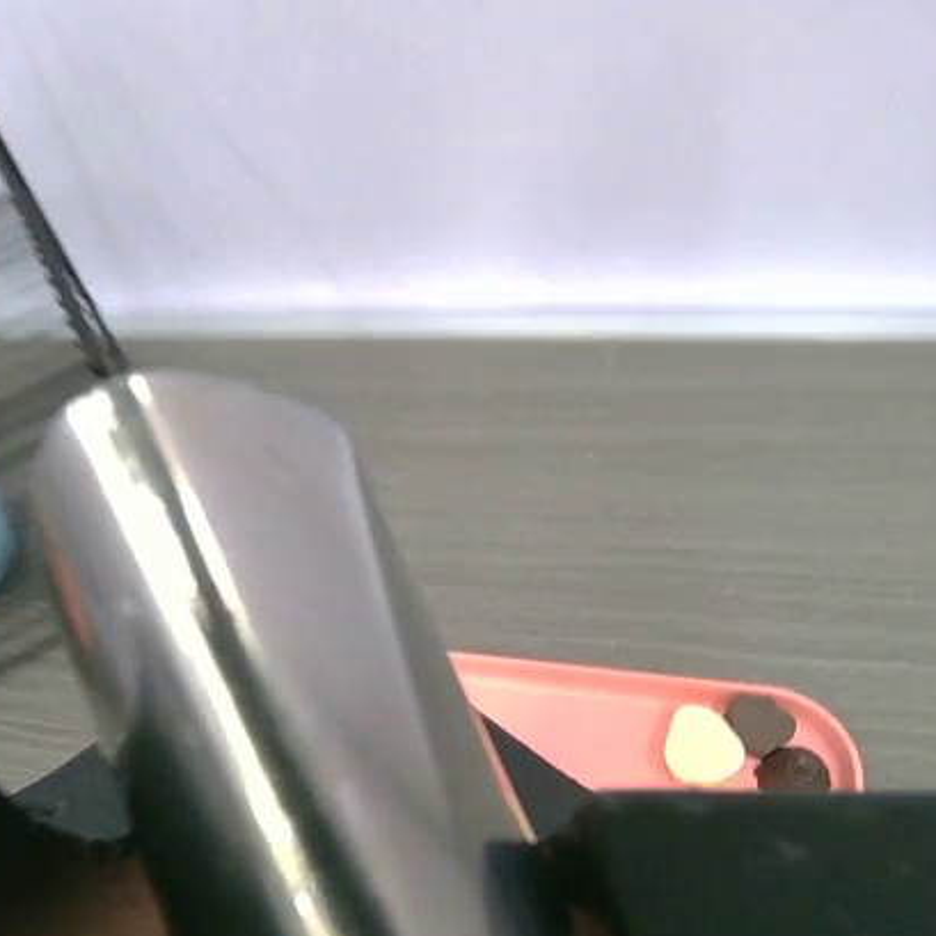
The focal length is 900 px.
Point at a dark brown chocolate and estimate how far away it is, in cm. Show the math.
Position in the image: (760, 722)
Endpoints: (744, 694), (778, 748)
Size in the image = √((778 - 744)² + (748 - 694)²) = 64 px
Real size ≈ 2.5 cm
Distance from the camera = focal length × real size / size in the image = 900 × 2.5 / 64 = 35.2 cm
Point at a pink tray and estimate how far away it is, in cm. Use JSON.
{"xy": [598, 722], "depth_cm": 40.2}
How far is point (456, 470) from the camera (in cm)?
49.5
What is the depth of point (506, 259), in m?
0.53
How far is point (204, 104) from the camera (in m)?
0.48
